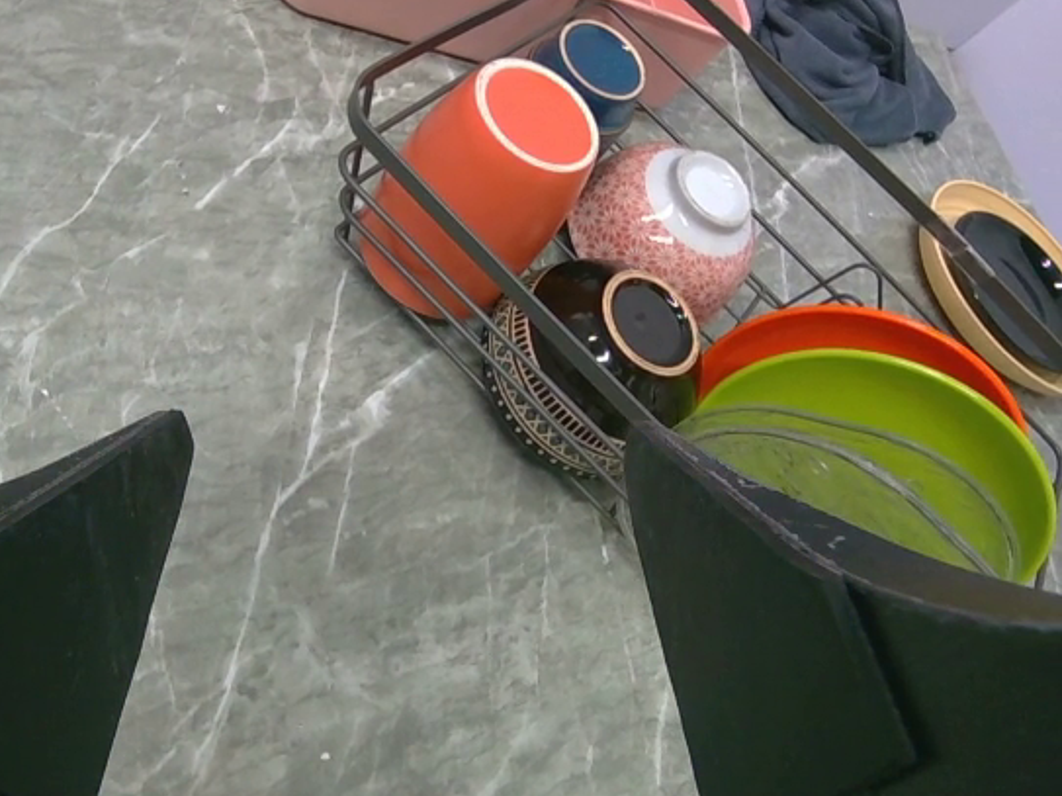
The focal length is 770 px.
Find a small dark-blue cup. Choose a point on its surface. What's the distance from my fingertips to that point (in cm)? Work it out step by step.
Where the fingertips would meet: at (405, 434), depth ≈ 14.9 cm
Small dark-blue cup: at (587, 53), depth ≈ 37.9 cm
Ahead = object depth − fingertip depth = 37.9 − 14.9 = 23.0 cm
Right of the fingertips ≈ 8.2 cm
Down from the fingertips ≈ -16.2 cm
Distance = √(ahead² + right² + down²) = √(23.0² + 8.2² + (-16.2)²) = 29.3 cm
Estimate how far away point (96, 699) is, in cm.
11.1
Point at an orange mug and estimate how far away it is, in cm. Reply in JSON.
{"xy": [505, 147], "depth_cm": 29.1}
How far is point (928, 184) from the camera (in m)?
0.679
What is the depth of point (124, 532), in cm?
11.9
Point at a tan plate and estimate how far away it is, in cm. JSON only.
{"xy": [961, 196], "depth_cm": 64.4}
